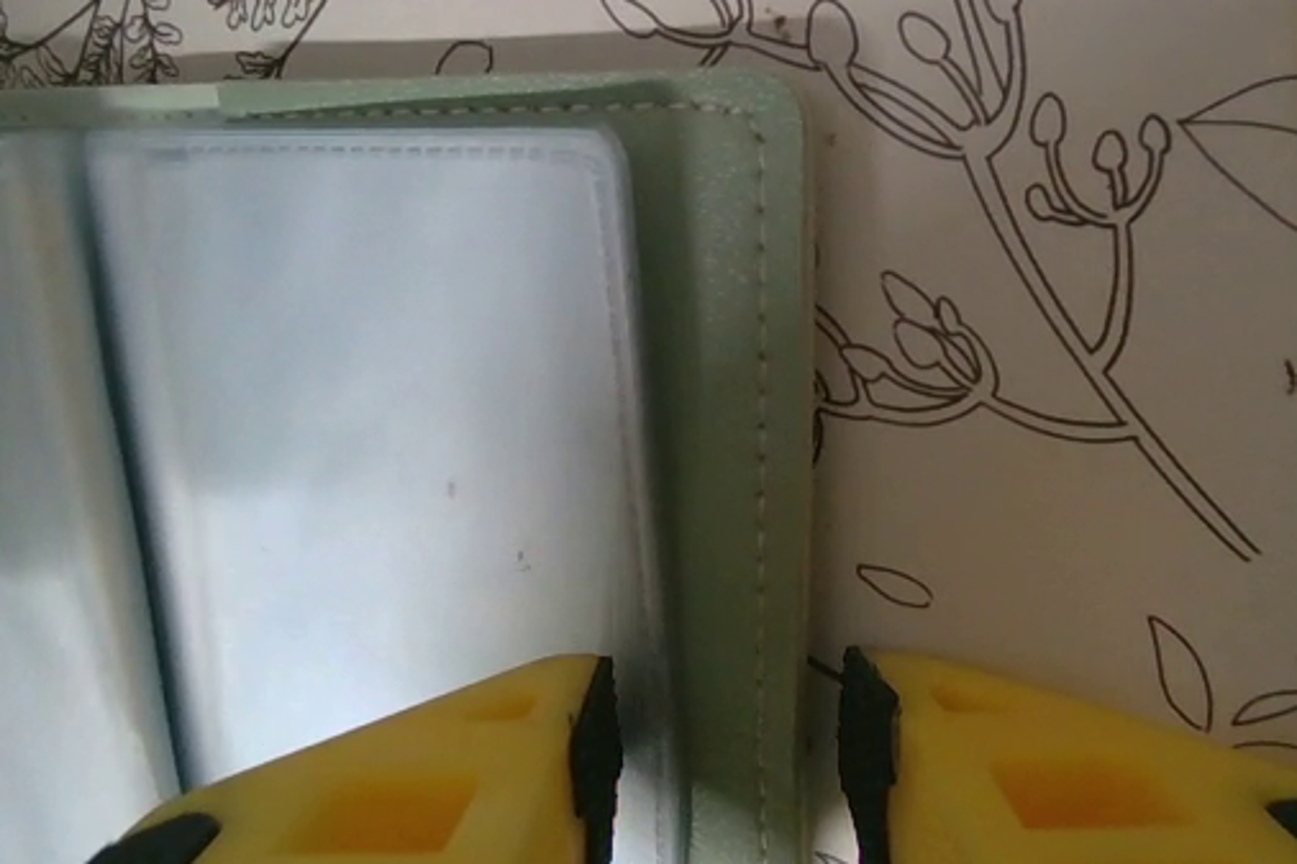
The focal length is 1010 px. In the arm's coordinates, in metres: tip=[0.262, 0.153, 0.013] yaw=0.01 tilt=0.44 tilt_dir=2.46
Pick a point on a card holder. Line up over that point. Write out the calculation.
Card holder: at (34, 752)
Going straight down, the gripper lands at: (735, 696)
Offset right in the image ~ -0.088 m
Offset up in the image ~ -0.020 m
Image right, in the arm's axes = (cos(yaw), sin(yaw)) = (cos(0.01), sin(0.01)) = (1.000, 0.010)
Image up, in the arm's axes = (-sin(yaw), cos(yaw)) = (-0.010, 1.000)
Move = offset right * image right + offset up * image up = -0.088 * (1.000, 0.010) + (-0.020) * (-0.010, 1.000) = (-0.088, -0.021) m
Goal = tip + move = (0.262, 0.153) + (-0.088, -0.021) = (0.174, 0.132) m
Length of the move = sqrt((-0.088)**2 + (-0.021)**2) = 0.090 m
Lined up before the move (within 0.02 m)? 0.090 >= 0.02, so no
